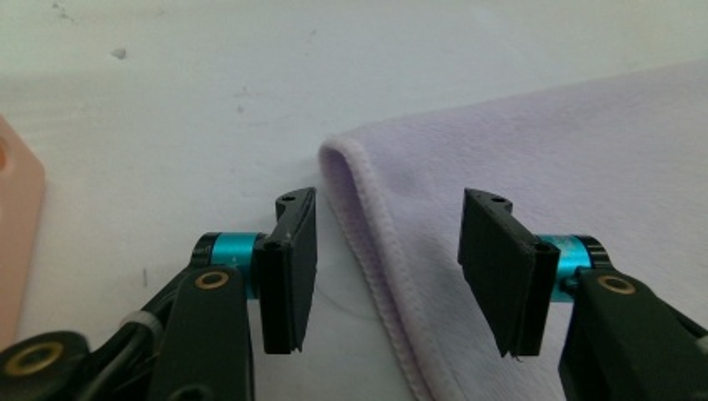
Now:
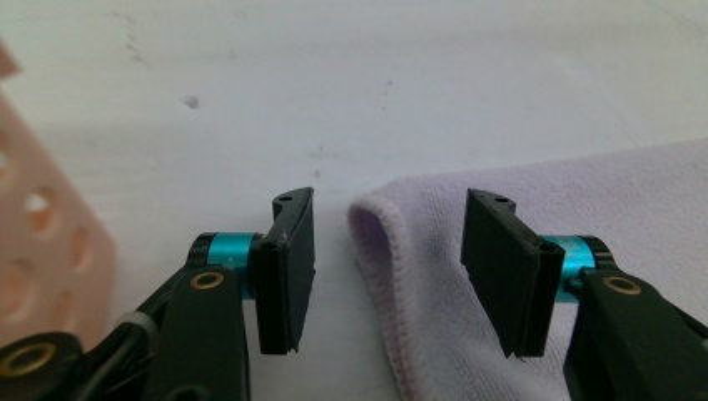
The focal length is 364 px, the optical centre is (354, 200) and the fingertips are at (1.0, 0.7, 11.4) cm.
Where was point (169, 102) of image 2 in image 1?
[97, 54]
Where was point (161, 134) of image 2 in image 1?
[90, 81]
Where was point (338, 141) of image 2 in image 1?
[261, 82]
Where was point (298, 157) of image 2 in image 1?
[223, 97]
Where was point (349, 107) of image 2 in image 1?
[274, 54]
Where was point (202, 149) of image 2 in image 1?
[131, 93]
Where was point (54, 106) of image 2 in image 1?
out of view
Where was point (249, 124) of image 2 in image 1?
[177, 71]
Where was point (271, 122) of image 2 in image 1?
[198, 69]
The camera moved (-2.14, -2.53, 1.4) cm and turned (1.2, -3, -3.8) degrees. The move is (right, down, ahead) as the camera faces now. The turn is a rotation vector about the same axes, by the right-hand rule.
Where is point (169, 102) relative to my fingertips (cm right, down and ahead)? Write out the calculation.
Same point in image 1: (97, 54)
Lens distortion: small
Without the rotation = (97, 54) rotated by (-1.2, 3, 3.8) degrees = (136, 52)
Disparity in y = 52 − 102 = -50 px
Pixels from centre = 52 − 200 = -148 px
Depth = (focal length × move down − pixels from centre × move ahead) / disparity = (364 × (-2.53) − (-148) × 1.4) / (-50) = (-920.92 − (-207.2)) / (-50) = -713.72 / (-50) = 14.3 cm
Right of the camera = (x − centre x) × depth / focal length = (169 − 354) × 14.3 / 364 = -7.3 cm
Down from the camera = (y − centre y) × depth / focal length = (102 − 200) × 14.3 / 364 = -3.9 cm
From the fingertips = (right, down, depth) − fingertips = (-7.3, -3.9, 14.3) − (1.0, 0.7, 11.4) = (-8.3, -4.6, 2.9) cm
Between the fingers? no
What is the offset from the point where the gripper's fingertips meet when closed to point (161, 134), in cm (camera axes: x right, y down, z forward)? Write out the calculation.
Same point in image 1: (90, 81)
Lens distortion: small
Without the rotation = (90, 81) rotated by (-1.2, 3, 3.8) degrees = (127, 77)
Disparity in y = 77 − 134 = -57 px
Pixels from centre = 77 − 200 = -123 px
Depth = (focal length × move down − pixels from centre × move ahead) / disparity = (364 × (-2.53) − (-123) × 1.4) / (-57) = (-920.92 − (-172.2)) / (-57) = -748.72 / (-57) = 13.1 cm
Right of the camera = (x − centre x) × depth / focal length = (161 − 354) × 13.1 / 364 = -6.9 cm
Down from the camera = (y − centre y) × depth / focal length = (134 − 200) × 13.1 / 364 = -2.4 cm
From the fingertips = (right, down, depth) − fingertips = (-6.9, -2.4, 13.1) − (1.0, 0.7, 11.4) = (-7.9, -3.1, 1.7) cm
Between the fingers? no
